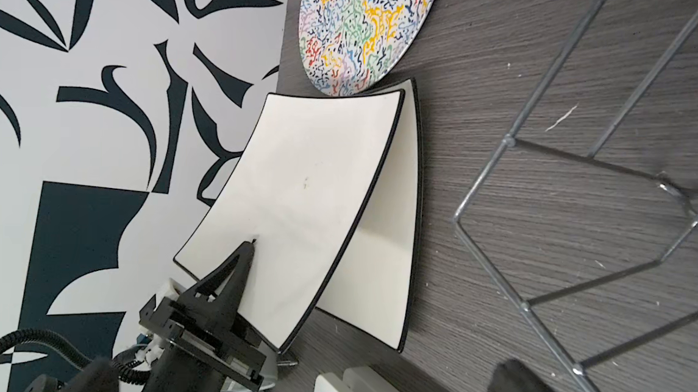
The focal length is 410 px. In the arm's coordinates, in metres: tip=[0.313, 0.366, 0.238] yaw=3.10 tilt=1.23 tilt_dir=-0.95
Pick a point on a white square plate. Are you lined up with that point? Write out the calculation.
White square plate: pixel (304, 188)
Where the gripper would land if it went straight down: (697, 343)
Error right in the image ≈ -0.237 m
Error up in the image ≈ 0.121 m
Image right, in the arm's axes = (cos(yaw), sin(yaw)) = (cos(3.10), sin(3.10)) = (-0.999, 0.042)
Image up, in the arm's axes = (-sin(yaw), cos(yaw)) = (-0.042, -0.999)
Move = error right × image right + error up × image up = -0.237 × (-0.999, 0.042) + 0.121 × (-0.042, -0.999) = (0.232, -0.131) m
New position = tip + move = (0.313, 0.366) + (0.232, -0.131) = (0.545, 0.235) m
Length of the move = √(0.232² + (-0.131)²) = 0.266 m
Lined up (within 0.02 m)? 0.266 ≥ 0.02, so no
